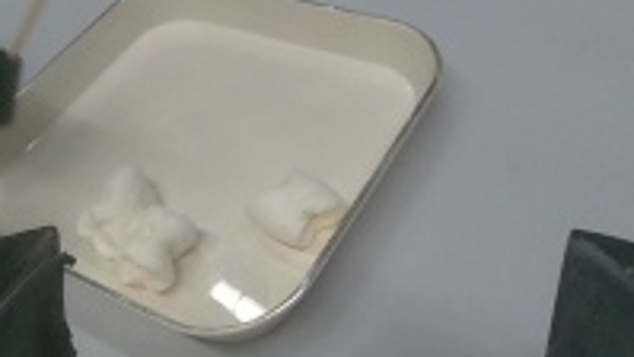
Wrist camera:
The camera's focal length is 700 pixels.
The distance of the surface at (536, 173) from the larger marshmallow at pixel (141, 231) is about 13.4 cm.
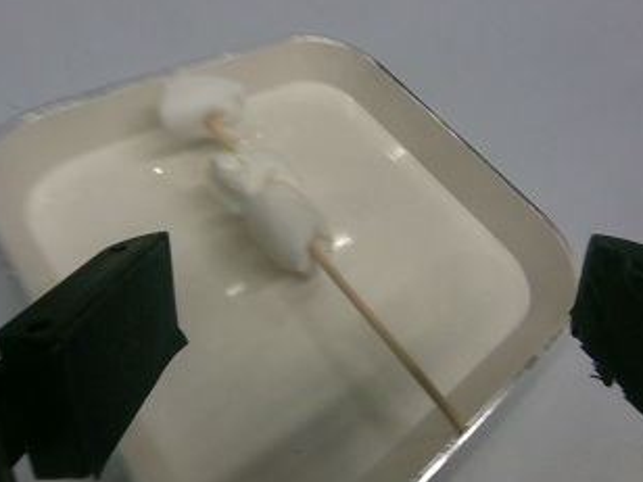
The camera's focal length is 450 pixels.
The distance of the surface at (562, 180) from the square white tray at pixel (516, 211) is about 5.7 cm.
